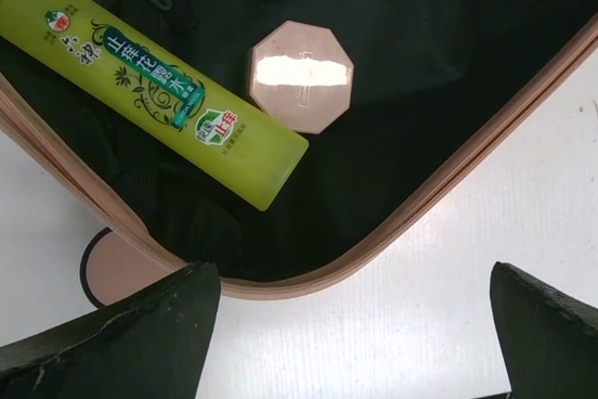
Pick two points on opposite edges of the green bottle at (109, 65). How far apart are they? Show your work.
Physical size ≈ 4.2 cm
Edges: (91, 94), (134, 29)
Size in pixels = √((134 − 91)² + (94 − 29)²) = 78 px
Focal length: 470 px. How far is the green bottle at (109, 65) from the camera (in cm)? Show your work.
Depth = focal length × physical size ÷ size in pixels = 470 × 4.2 ÷ 78 = 25.3 cm
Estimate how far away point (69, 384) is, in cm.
7.3
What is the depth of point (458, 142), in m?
0.292
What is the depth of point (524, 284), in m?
0.120
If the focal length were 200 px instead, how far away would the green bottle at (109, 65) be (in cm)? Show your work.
Depth = focal length × physical size ÷ size in pixels = 200 × 4.2 ÷ 78 = 10.8 cm
